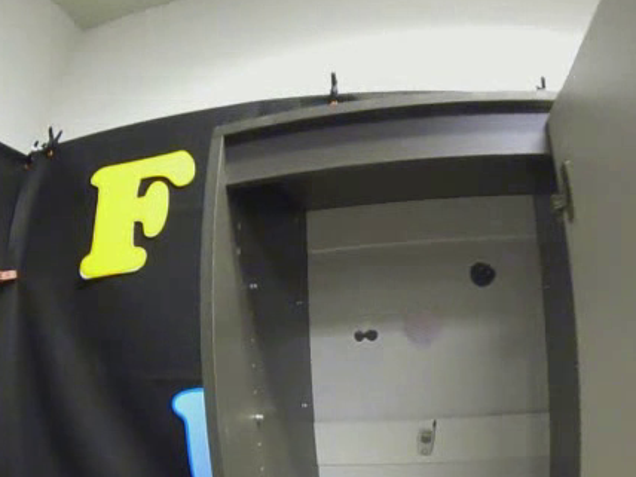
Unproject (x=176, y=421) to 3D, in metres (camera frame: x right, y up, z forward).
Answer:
(-0.282, -0.371, 0.835)

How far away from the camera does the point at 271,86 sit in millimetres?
1140

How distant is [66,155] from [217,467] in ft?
3.304

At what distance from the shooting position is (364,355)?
698mm

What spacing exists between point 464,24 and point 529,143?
922mm

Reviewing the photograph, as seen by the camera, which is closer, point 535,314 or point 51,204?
point 535,314

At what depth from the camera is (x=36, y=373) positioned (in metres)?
0.917

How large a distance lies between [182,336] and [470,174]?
0.613 meters

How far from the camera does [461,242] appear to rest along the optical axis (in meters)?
0.717

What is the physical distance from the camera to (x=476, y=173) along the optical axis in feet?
1.793

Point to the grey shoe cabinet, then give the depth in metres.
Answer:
(266, 320), 0.582 metres

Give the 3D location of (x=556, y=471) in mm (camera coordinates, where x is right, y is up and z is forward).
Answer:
(306, -336, 503)

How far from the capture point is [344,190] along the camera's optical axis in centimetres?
65.4

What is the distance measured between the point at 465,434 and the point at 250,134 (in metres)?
0.534

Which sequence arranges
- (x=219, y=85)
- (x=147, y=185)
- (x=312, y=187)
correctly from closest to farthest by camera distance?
(x=312, y=187)
(x=147, y=185)
(x=219, y=85)

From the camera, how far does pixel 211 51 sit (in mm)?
1235

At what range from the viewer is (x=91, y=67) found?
4.296 ft

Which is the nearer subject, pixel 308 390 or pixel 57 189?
pixel 308 390
